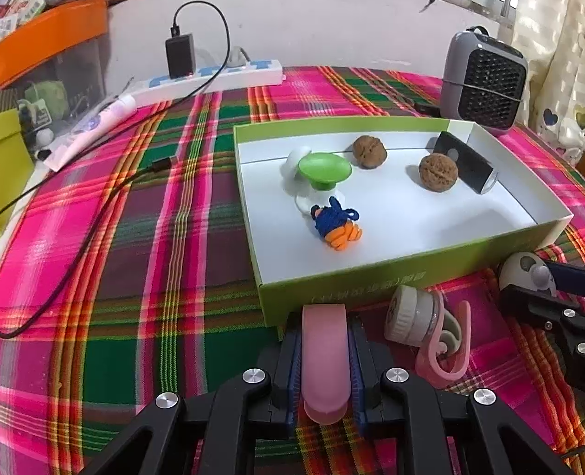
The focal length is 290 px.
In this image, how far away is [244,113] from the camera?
11.71 inches

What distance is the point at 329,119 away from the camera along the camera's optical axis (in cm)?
21.2

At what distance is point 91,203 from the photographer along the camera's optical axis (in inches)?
7.91

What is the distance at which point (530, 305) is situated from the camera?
0.107 m

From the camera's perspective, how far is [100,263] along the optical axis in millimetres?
160

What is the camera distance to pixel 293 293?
0.369 ft

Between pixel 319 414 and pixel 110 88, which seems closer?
pixel 319 414

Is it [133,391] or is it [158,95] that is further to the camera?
[158,95]

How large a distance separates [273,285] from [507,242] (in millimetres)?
137

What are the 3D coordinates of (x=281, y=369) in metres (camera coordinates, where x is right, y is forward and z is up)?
(-0.004, 0.079, -0.039)

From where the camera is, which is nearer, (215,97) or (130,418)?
(130,418)

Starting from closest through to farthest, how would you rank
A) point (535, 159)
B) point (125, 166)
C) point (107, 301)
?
point (107, 301)
point (125, 166)
point (535, 159)

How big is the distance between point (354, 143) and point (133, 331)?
20.1 centimetres

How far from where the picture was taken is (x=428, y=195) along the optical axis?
0.200 meters

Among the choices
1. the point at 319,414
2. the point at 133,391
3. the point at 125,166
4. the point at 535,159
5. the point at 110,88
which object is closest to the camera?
the point at 319,414

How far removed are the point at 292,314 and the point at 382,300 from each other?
51 millimetres

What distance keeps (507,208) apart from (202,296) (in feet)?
0.800

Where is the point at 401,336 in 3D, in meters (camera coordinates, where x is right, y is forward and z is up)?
(0.047, 0.111, -0.043)

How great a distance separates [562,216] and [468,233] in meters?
0.095

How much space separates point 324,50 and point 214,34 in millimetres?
224

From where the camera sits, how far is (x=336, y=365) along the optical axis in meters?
0.092

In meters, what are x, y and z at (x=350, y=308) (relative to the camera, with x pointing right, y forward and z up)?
(0.028, 0.136, -0.035)

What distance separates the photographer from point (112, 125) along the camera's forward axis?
29.5cm
